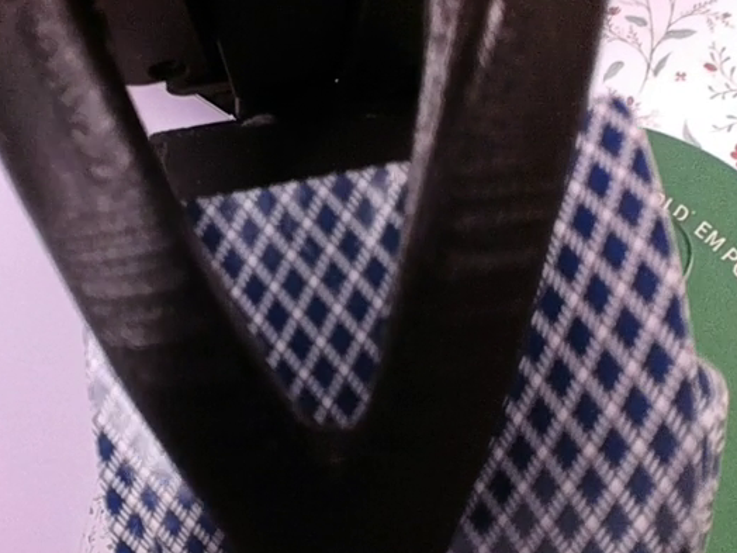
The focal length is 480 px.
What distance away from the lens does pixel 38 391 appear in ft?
1.647

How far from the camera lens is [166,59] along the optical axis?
8.2cm

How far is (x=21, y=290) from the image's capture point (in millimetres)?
482

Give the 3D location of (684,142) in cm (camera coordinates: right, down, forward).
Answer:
(20.9, -8.9, 26.3)

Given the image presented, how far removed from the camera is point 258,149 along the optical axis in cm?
10.5

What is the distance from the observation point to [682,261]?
24.0 centimetres

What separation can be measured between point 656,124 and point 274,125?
29.0cm

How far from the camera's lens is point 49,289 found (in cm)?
51.0

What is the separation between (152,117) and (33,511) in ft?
1.889

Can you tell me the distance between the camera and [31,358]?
1.621ft

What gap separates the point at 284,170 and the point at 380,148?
0.074 feet

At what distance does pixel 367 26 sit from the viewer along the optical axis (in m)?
0.082

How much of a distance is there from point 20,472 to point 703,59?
2.765ft

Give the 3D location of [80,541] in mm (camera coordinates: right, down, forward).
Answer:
(-418, 388, 540)

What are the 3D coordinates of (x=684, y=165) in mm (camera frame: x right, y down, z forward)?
(203, -72, 258)

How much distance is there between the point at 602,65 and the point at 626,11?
6.7 cm

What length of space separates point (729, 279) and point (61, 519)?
0.782 m

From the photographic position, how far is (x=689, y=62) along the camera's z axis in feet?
0.905
